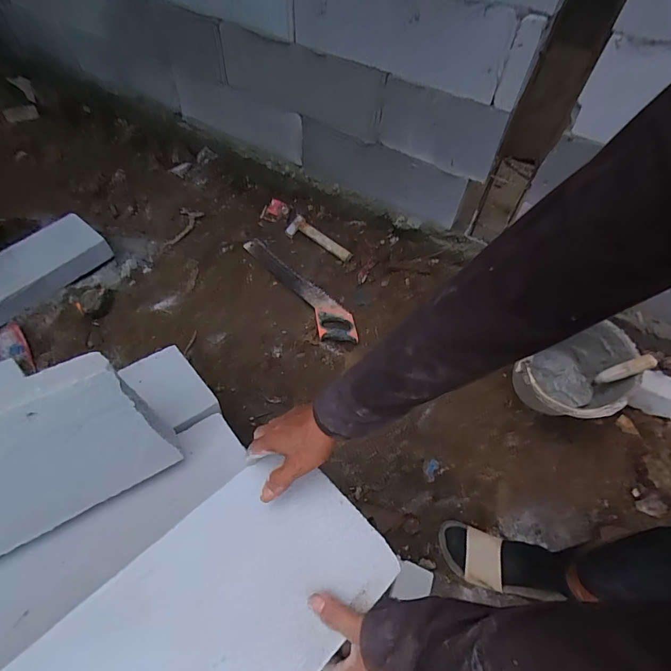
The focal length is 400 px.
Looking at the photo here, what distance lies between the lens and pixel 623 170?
0.25 m

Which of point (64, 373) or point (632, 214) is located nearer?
point (632, 214)

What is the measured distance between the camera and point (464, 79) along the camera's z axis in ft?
3.21

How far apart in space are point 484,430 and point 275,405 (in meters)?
0.57

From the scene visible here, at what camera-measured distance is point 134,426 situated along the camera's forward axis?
57.5cm

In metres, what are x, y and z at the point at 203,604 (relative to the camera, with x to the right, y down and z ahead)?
(-0.132, 0.268, 0.397)

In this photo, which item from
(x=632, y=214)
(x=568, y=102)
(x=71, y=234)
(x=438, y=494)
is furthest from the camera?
(x=568, y=102)

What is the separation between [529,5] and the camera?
87.7cm

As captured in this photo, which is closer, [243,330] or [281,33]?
[243,330]

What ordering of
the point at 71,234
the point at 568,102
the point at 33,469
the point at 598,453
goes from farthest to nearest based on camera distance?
the point at 568,102, the point at 71,234, the point at 598,453, the point at 33,469

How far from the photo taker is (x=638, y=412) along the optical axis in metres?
1.10

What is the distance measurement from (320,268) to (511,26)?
77.8cm

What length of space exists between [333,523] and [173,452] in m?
0.31

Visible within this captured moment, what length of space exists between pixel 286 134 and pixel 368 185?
0.34 m

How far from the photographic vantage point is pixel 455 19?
90.0 centimetres

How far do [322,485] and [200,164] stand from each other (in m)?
1.50

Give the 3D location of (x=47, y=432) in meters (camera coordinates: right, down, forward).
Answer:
(-0.373, 0.125, 0.516)

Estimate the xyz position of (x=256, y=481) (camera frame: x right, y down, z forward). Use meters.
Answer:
(-0.092, 0.170, 0.465)

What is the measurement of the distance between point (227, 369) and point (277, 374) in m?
0.14

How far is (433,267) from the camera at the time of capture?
133.4 cm

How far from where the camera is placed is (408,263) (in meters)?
1.34

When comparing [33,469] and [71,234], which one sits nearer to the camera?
[33,469]

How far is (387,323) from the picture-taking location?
1215mm
